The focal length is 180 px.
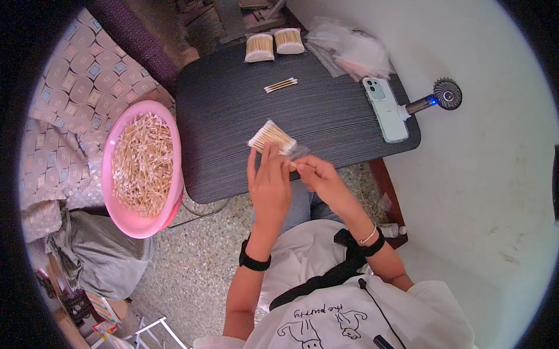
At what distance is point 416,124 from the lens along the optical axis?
13.60 inches

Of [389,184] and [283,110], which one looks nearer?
[283,110]

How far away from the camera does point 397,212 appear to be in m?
0.69

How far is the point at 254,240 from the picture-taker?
29.8 centimetres

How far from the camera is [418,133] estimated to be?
1.135ft

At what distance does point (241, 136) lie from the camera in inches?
14.22

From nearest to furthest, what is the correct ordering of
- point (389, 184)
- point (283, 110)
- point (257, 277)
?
point (257, 277), point (283, 110), point (389, 184)

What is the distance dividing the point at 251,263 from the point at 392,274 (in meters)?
0.29

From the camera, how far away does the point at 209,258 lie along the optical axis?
0.85m

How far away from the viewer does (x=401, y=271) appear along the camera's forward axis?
10.78 inches

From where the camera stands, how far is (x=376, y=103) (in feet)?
1.12

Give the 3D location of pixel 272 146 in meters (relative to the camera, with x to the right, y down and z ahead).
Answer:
(-0.012, -0.049, 0.313)

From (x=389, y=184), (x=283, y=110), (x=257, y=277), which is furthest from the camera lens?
(x=389, y=184)

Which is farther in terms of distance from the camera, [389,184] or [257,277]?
[389,184]

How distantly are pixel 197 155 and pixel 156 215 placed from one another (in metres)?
0.19

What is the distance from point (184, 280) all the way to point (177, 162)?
93.6 cm

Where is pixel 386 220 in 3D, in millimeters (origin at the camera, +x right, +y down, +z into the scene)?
(546, 231, 786)

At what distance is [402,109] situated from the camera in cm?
33.8

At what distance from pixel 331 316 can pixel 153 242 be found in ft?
3.60

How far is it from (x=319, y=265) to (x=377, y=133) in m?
0.32

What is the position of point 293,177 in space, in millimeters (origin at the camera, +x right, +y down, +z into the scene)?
(24, 5, 313)

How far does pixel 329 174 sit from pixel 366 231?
0.12 meters
